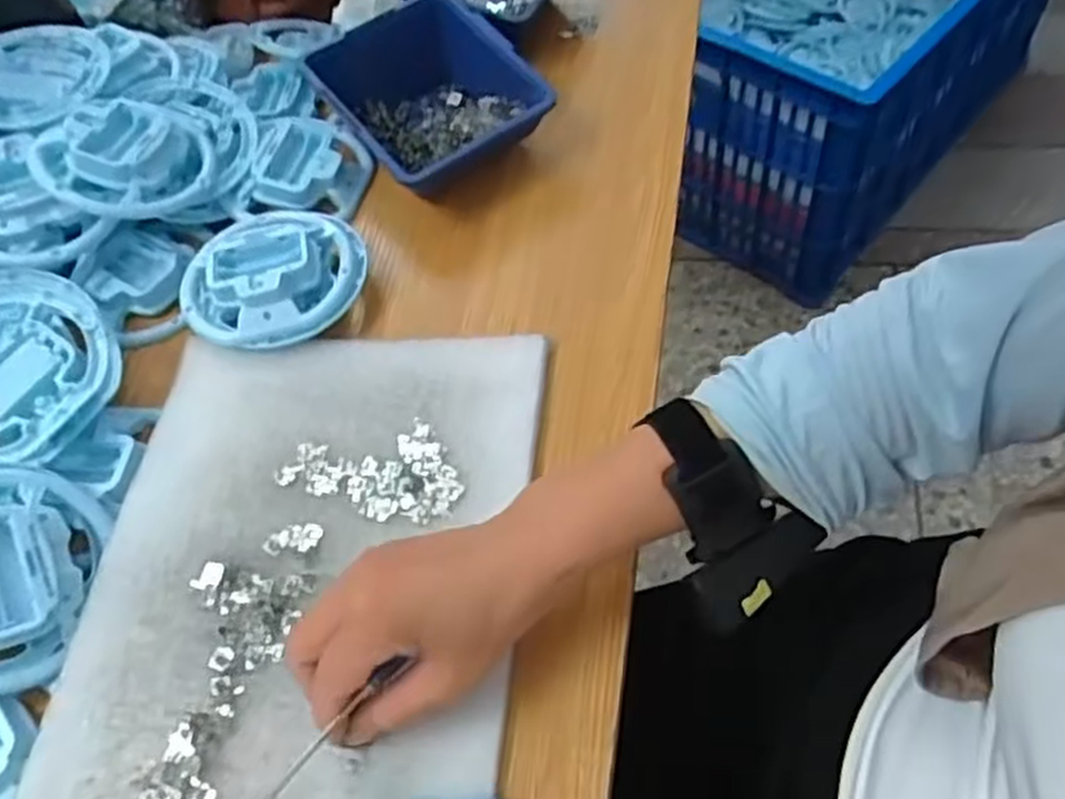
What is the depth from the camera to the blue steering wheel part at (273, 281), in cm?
51.7
